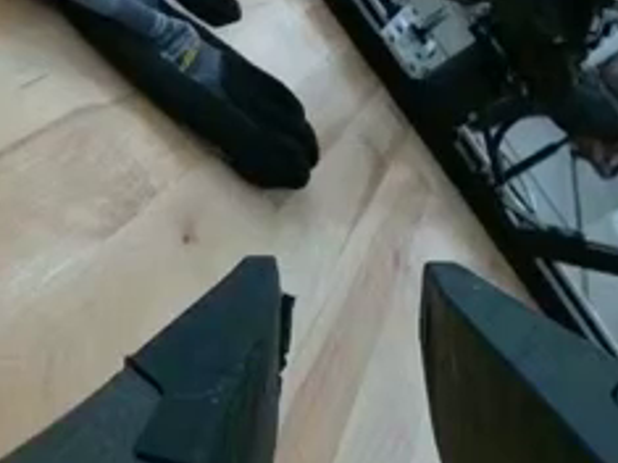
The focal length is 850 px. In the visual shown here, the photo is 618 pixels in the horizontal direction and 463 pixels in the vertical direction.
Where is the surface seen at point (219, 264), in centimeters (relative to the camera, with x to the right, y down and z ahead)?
(-4.0, 1.4, 38.2)

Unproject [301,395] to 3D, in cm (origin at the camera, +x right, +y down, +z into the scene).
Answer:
(-0.4, 7.1, 38.3)

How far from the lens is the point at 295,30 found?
63.5 cm

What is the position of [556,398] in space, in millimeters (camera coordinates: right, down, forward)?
(20, 13, 71)

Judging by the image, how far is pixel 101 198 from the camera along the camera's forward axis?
13.11 inches

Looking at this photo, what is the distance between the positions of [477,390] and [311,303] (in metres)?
0.349

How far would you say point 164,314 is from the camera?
33.1 centimetres

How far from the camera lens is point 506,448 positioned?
0.261 feet

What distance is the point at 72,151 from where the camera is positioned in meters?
0.332

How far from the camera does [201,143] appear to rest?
1.386 ft

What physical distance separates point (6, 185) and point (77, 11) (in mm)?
121

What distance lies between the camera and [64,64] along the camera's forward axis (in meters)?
0.357

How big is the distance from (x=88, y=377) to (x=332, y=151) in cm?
31.5

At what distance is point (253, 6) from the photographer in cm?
58.6

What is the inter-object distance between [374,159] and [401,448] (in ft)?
0.830

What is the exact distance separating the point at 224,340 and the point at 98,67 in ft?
1.058

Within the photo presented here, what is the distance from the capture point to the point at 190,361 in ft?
0.252

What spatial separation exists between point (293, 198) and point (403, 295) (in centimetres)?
10.7
